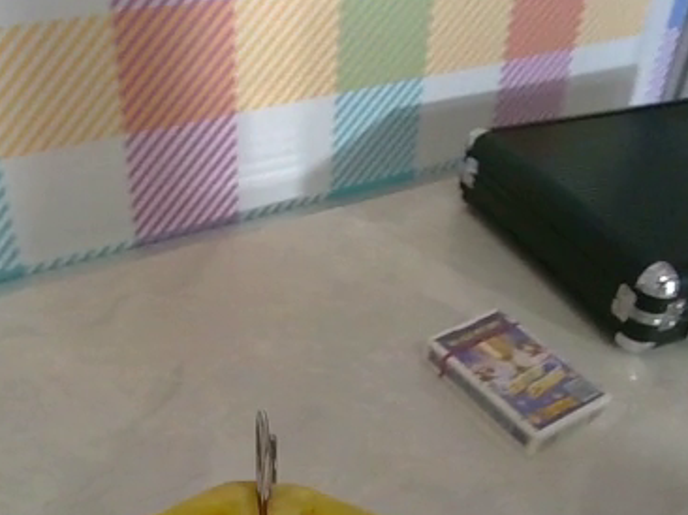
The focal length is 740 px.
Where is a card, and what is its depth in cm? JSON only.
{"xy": [517, 380], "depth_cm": 41.3}
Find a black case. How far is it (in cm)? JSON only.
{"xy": [683, 198], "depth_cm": 48.5}
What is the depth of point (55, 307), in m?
0.491
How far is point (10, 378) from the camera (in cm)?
43.6
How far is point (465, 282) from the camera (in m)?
0.516
